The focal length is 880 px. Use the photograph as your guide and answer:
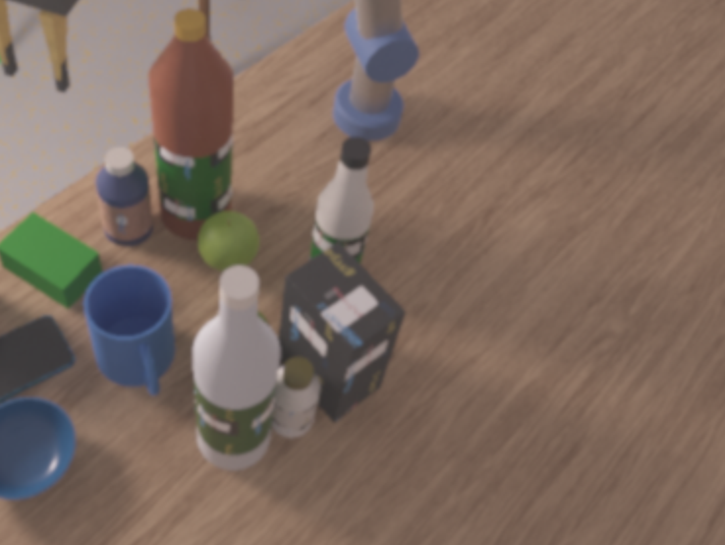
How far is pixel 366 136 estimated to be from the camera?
1.160 meters

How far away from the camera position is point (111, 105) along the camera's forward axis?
2130 millimetres

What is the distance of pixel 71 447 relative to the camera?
0.870m

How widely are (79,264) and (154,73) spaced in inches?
9.45

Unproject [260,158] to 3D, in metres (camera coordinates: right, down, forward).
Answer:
(-0.133, -0.149, 1.133)

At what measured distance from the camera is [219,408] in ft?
2.583

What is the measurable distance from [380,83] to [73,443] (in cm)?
56.3

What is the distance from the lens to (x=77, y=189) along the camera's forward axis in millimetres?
1068

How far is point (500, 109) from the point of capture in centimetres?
123.7

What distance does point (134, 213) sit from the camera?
38.73 inches

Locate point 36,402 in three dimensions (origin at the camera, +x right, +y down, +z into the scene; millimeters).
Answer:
(-331, 131, 888)

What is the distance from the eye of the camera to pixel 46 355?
0.938 metres

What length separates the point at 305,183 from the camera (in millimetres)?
1120

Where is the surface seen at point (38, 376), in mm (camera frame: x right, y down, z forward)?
(-343, 110, 924)
